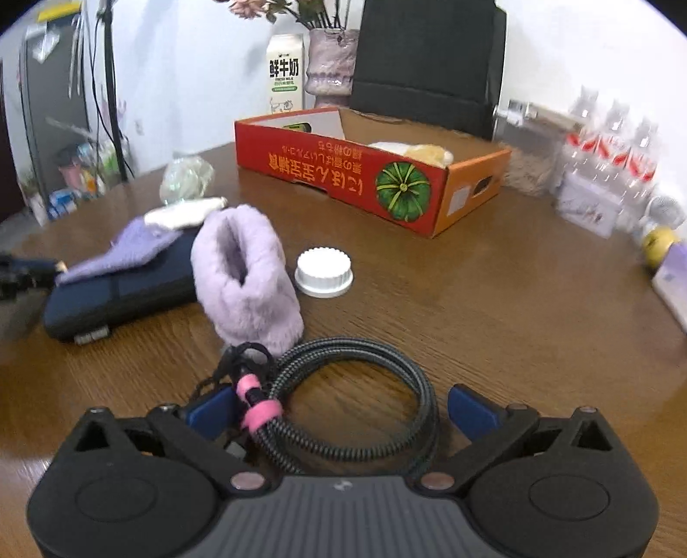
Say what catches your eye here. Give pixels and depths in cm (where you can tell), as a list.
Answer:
- red cardboard box [365,180]: 30.9 cm
- coiled braided cable [365,405]
- white ridged lid [324,272]: 21.5 cm
- fluffy lilac band [243,275]

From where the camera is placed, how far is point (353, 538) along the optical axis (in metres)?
0.038

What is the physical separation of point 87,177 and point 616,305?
221.0 centimetres

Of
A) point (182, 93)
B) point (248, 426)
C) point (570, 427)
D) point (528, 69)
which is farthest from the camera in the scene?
point (182, 93)

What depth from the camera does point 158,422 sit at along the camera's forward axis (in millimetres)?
70

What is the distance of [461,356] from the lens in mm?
181

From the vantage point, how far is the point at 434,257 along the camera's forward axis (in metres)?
0.268

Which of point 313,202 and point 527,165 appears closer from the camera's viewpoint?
point 313,202

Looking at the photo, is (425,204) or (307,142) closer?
(425,204)

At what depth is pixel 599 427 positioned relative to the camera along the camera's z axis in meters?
0.061

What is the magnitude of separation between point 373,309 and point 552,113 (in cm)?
39.0

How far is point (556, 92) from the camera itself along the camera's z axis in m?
0.409

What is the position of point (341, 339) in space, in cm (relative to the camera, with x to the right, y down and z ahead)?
(-0.1, 3.1, 16.5)

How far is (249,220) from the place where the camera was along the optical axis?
0.184 metres

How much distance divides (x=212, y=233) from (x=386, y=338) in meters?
0.121

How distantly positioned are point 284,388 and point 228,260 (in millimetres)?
75

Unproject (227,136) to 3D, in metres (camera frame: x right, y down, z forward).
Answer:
(-0.383, -0.485, 0.955)

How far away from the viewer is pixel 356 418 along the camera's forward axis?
14.7cm
